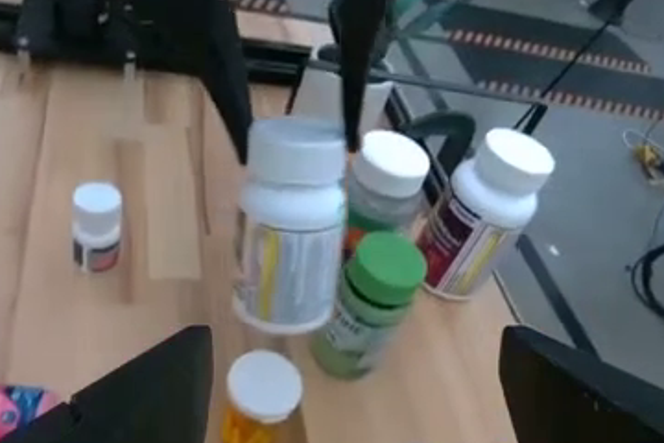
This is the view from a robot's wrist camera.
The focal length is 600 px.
Question: Measure the width of the white-capped medicine bottle at pixel (x=288, y=240) from the image.
A. 4.6 cm
B. 10.4 cm
C. 6.9 cm
D. 15.7 cm
Answer: A

Question: How much does the white-capped medicine bottle at pixel (x=288, y=240) measure along its longest side?
A. 10.1 cm
B. 4.6 cm
Answer: A

Question: If I drew a straight line from the green bottle at pixel (x=382, y=275) to the white-capped medicine bottle at pixel (x=288, y=240), how long would it be?
A. 6.2 cm
B. 9.7 cm
Answer: B

